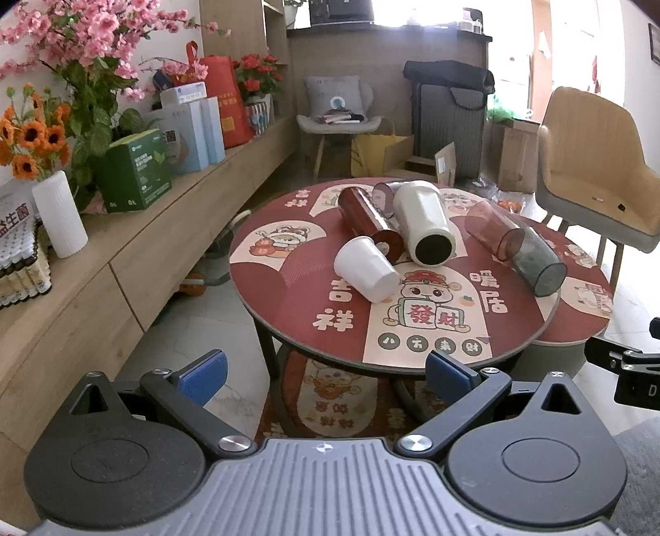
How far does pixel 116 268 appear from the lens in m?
0.557

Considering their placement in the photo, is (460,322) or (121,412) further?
(460,322)

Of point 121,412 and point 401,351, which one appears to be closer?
point 121,412

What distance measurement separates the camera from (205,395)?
107 millimetres

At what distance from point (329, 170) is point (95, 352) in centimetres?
167.6

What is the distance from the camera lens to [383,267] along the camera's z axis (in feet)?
1.147

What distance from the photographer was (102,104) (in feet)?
1.982

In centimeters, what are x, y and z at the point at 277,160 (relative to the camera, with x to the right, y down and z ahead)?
(-26.1, -65.3, 158.5)

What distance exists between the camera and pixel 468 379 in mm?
98

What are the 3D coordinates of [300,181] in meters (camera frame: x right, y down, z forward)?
(-0.152, -0.597, 1.803)

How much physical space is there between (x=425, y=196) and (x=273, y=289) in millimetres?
262

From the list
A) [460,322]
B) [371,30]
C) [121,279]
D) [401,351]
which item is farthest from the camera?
[371,30]

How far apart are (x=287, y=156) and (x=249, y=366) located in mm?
1344

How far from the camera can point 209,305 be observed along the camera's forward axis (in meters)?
1.054

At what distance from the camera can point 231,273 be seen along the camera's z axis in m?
0.442

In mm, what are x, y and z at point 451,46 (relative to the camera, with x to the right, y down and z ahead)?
(797, -1473, 1402)

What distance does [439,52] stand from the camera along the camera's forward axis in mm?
1443

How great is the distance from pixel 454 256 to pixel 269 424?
55.8cm

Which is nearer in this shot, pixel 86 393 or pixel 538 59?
pixel 86 393

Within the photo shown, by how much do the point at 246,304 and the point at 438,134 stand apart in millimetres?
1707

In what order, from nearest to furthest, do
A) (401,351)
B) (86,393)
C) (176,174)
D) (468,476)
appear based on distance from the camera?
(468,476) < (86,393) < (401,351) < (176,174)

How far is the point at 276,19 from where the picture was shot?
140.4cm
